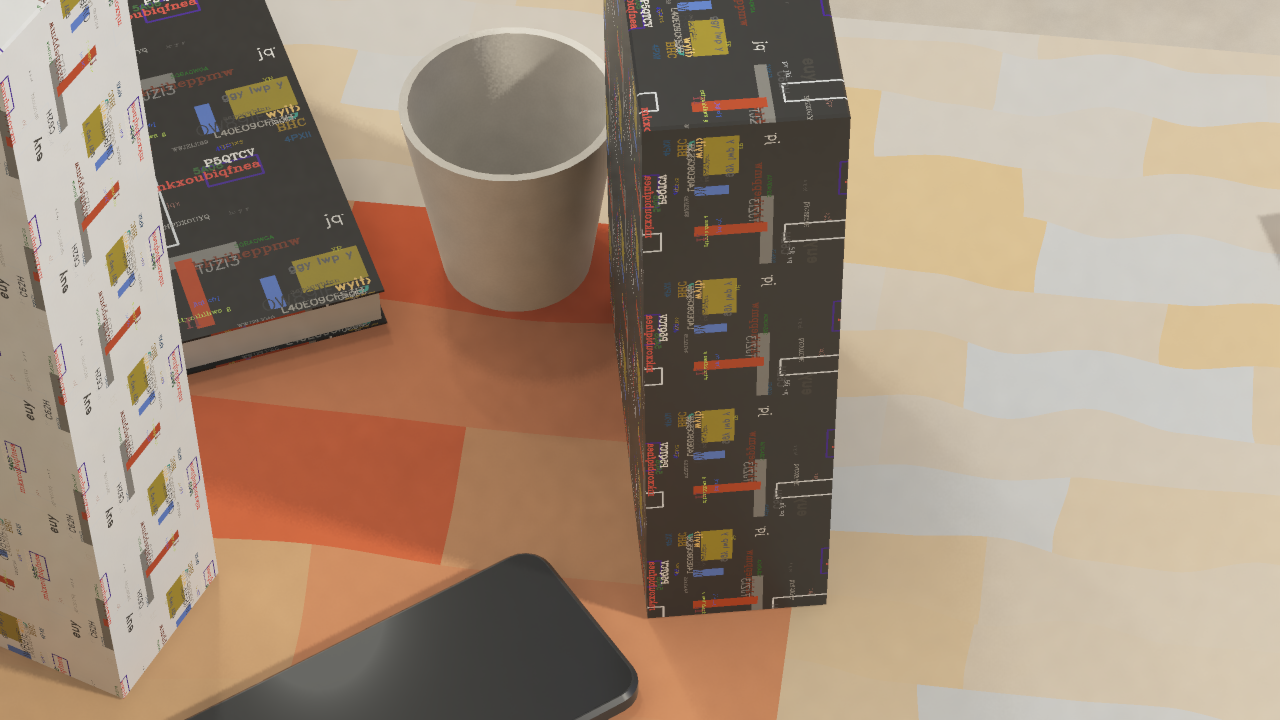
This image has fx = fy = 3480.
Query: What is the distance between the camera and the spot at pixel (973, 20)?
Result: 2.319 meters
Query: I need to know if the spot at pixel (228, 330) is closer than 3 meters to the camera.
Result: Yes
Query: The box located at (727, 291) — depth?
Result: 1.013 meters
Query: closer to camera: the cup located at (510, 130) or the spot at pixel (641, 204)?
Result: The spot at pixel (641, 204)
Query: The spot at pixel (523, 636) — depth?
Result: 1.111 meters
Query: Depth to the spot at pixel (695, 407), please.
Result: 1.050 meters
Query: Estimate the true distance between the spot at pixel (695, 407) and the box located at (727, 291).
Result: 0.051 meters
